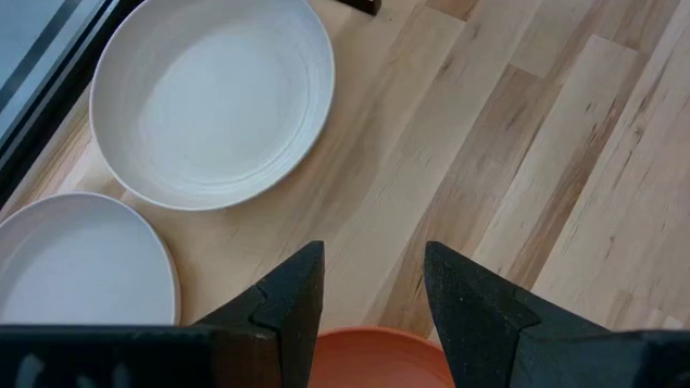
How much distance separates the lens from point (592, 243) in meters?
0.24

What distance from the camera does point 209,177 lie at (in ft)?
0.92

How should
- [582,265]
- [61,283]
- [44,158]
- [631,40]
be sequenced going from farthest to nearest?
[44,158] > [61,283] > [631,40] > [582,265]

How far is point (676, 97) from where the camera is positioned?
0.820ft

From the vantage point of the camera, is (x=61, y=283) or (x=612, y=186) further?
(x=61, y=283)

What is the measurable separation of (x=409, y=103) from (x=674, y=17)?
20.6 centimetres

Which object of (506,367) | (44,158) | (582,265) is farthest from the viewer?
(44,158)

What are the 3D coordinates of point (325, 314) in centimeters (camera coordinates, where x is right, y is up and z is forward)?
(-1.4, -8.7, 25.3)

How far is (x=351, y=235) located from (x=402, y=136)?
86mm

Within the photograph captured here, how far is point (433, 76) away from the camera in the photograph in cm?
27.9

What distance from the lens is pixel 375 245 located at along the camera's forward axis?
0.849 ft

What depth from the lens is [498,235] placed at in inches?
9.77

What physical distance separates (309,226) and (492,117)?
0.16 meters

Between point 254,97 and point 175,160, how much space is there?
0.08 metres

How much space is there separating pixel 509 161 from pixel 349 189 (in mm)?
120

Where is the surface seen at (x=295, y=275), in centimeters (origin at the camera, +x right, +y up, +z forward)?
(-1.1, -1.8, 7.9)

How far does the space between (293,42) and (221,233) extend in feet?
0.55

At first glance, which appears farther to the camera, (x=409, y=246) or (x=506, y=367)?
(x=409, y=246)

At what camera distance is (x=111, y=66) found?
0.957 feet

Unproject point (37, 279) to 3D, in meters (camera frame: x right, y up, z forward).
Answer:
(-0.255, -0.071, 0.289)

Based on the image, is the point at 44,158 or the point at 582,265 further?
the point at 44,158

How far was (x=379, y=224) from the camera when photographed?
261mm

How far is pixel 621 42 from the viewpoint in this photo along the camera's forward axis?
10.38 inches
